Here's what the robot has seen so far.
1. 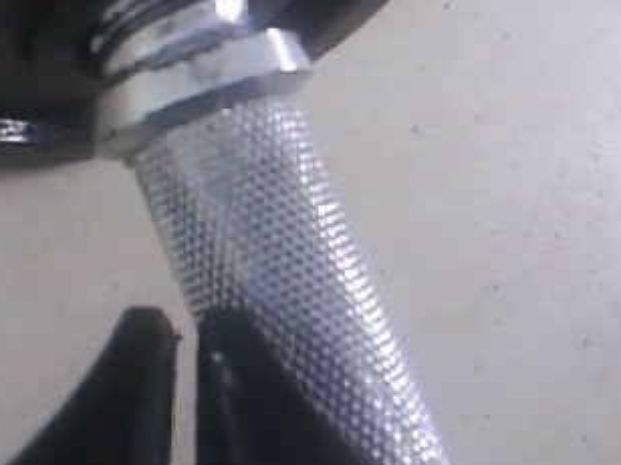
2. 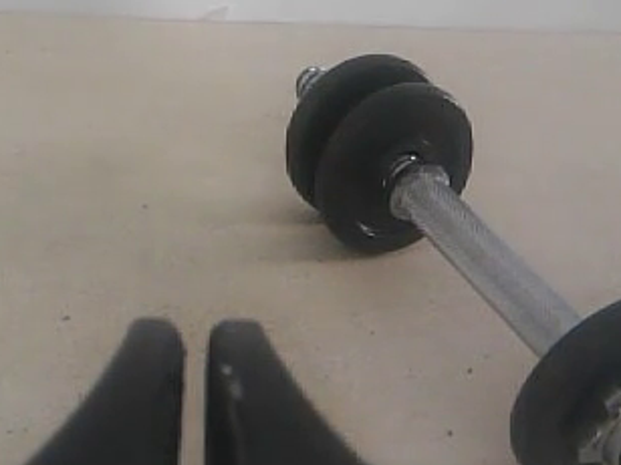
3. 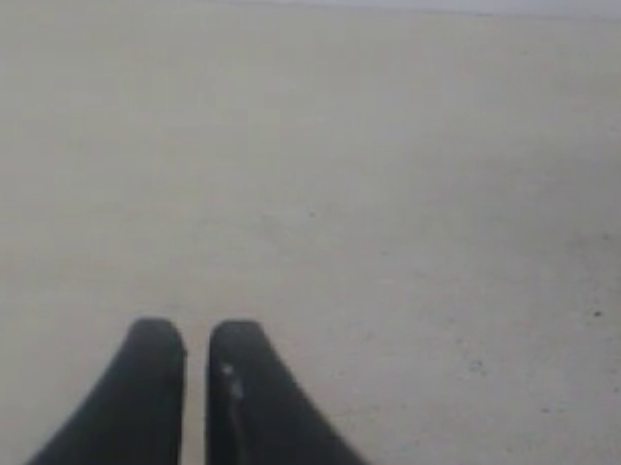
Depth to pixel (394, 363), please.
40.0 centimeters.
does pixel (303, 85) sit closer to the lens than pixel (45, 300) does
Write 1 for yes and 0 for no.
0
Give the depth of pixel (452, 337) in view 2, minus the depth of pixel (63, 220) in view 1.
31.0 centimeters.
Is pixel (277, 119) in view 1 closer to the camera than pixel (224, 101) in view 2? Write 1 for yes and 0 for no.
1
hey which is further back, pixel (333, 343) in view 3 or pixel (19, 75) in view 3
Pixel (19, 75) in view 3.
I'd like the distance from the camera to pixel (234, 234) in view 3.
45.6 centimeters.
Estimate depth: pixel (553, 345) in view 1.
22.7 centimeters.
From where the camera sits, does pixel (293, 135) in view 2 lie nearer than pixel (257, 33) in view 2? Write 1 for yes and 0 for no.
1
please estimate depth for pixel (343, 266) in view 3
44.6 centimeters.
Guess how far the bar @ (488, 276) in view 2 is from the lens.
43.8 centimeters.
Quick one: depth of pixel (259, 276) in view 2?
48.7 centimeters.
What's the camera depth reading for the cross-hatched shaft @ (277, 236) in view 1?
12.2 centimeters.
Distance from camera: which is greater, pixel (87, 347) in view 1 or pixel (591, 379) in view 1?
Pixel (591, 379) in view 1.
